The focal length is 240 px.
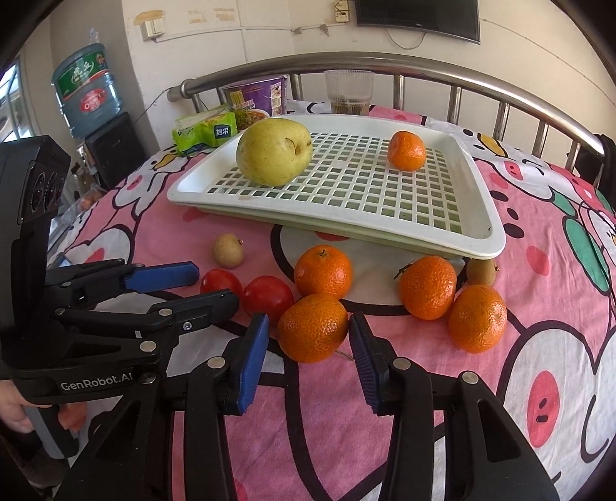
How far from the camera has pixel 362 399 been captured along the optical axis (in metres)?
0.11

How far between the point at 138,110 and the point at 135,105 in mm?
31

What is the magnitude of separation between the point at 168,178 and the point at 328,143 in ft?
0.80

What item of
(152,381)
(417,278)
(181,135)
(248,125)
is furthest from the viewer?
(248,125)

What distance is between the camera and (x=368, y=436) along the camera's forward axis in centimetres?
9.6

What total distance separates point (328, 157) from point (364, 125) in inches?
4.03

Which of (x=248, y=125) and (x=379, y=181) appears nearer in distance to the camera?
(x=379, y=181)

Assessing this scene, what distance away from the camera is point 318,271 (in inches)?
5.44

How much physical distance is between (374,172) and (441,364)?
0.20 m

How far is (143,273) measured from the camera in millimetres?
138

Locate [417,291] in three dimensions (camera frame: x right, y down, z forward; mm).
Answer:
(64, 20, 125)

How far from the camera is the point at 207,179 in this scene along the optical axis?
254mm

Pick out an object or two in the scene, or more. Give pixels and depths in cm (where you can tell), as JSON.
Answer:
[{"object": "big yellow pear", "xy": [273, 151], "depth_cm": 18.7}, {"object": "white slotted tray", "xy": [481, 200], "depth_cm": 16.0}, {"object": "small brown fruit", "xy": [228, 251], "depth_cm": 17.0}, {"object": "water bottle", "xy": [87, 91]}]

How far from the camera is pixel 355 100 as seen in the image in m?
0.33

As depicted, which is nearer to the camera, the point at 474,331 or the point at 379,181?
the point at 474,331

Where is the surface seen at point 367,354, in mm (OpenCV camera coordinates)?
(24, 37, 84)

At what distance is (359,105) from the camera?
33.5cm

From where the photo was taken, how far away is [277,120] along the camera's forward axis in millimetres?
189
